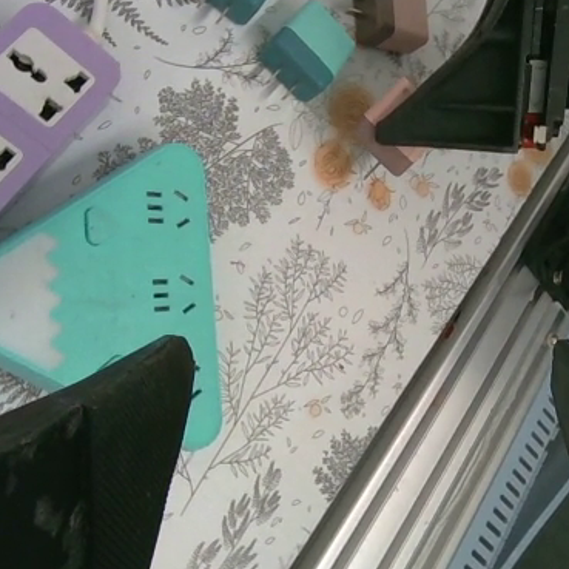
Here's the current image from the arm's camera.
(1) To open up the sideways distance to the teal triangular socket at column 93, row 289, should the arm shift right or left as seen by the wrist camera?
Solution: right
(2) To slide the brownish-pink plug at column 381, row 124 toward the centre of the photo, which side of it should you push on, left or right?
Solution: right
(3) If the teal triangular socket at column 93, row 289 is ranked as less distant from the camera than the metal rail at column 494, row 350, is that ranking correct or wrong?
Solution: correct
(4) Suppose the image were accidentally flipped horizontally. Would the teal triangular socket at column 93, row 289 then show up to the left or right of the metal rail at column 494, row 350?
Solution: right
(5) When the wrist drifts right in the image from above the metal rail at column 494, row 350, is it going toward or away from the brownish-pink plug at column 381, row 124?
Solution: away from
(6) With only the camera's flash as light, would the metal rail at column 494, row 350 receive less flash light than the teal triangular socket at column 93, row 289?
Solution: yes
